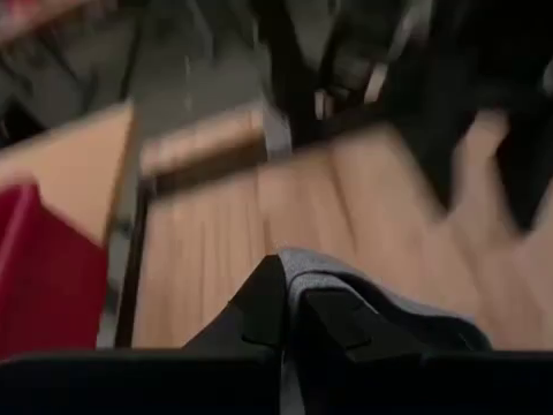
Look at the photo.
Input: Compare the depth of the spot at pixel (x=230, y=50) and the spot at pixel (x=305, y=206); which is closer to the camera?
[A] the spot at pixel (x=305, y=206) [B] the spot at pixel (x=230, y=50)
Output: [A]
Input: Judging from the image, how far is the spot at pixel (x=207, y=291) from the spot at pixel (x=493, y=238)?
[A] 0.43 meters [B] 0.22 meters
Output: [A]
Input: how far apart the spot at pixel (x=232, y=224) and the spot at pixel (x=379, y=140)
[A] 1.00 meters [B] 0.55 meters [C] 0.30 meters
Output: [C]
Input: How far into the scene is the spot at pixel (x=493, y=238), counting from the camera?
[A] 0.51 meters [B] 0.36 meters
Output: [A]
